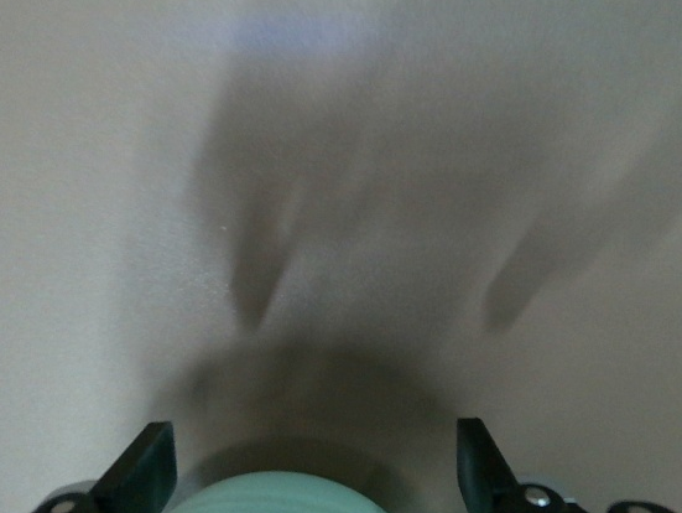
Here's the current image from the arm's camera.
<question>Could you estimate how far the point at x=276, y=495 is from the camera in metres?</question>
<answer>Approximately 0.163 metres.</answer>
<question>Please compare the point at x=196, y=114 and the point at x=19, y=319 and say which is nearer to the camera.</question>
<answer>I'd say the point at x=196, y=114.</answer>
<question>I need to know which is nearer the camera, the point at x=292, y=104 or the point at x=192, y=376.</question>
<answer>Going with the point at x=292, y=104.</answer>
<question>What distance separates the point at x=292, y=104 from the point at x=196, y=114 in metres?</question>
<answer>Best guess: 0.030 metres.</answer>
<question>How far is the point at x=192, y=376 from the point at x=494, y=96 in metres?</question>
<answer>Roughly 0.149 metres.</answer>
<question>Estimate how far from the lens the point at x=669, y=141 is. Use metres.</question>
<answer>It's about 0.140 metres away.</answer>
